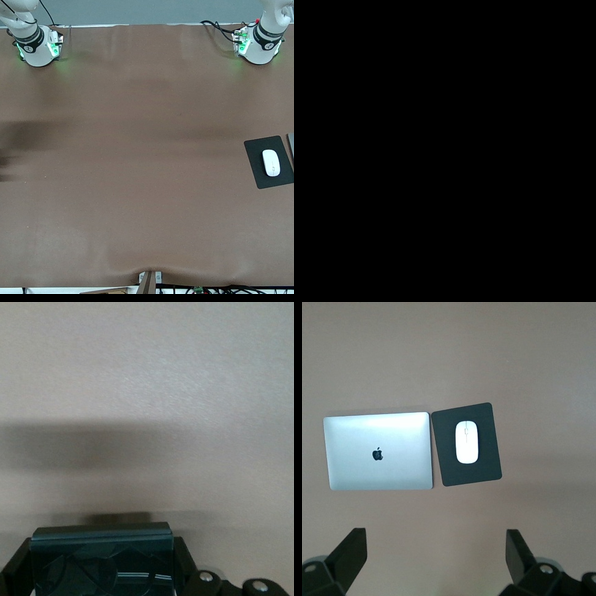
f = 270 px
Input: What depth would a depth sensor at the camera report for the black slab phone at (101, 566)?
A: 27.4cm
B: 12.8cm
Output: B
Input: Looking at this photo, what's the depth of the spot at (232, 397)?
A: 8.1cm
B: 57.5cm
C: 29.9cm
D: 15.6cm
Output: D
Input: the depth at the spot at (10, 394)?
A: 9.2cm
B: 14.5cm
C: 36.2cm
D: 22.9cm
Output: B
